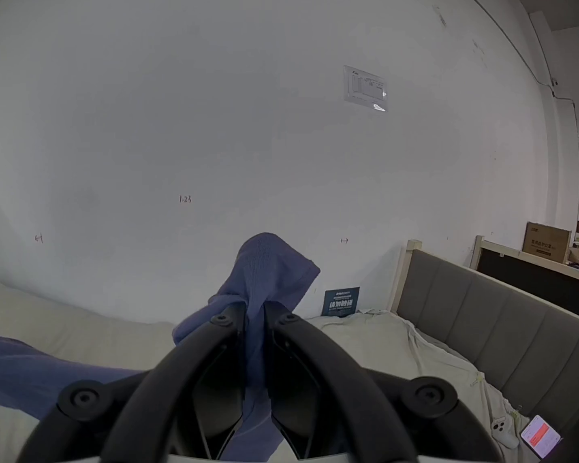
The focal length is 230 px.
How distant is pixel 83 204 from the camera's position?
576mm

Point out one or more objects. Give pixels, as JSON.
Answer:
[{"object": "grey padded headboard", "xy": [501, 319]}]

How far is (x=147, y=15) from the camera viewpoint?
466 millimetres

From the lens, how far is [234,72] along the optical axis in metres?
0.642

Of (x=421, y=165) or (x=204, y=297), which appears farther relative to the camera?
(x=421, y=165)

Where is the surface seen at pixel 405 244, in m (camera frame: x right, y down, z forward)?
(0.564, 0.075, 1.039)

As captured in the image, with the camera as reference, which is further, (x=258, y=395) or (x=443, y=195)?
(x=443, y=195)

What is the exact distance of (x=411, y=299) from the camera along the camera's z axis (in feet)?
2.928

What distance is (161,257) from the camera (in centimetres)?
70.8

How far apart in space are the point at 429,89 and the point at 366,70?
432 millimetres

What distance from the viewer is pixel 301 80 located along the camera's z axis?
0.723 meters

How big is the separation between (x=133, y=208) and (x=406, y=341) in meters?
1.067

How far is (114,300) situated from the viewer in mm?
679

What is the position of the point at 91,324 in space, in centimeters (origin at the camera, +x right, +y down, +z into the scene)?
(-68.1, 36.1, 57.5)

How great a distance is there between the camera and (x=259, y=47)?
0.644 meters

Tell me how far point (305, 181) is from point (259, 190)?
17.0 cm

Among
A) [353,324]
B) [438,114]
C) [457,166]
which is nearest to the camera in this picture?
[353,324]

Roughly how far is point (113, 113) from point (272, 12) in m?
0.718
